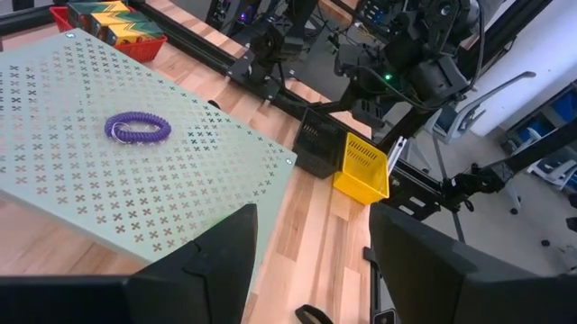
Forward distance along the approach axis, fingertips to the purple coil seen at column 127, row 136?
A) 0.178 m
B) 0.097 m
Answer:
A
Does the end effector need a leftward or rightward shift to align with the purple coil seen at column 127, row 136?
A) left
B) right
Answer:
A
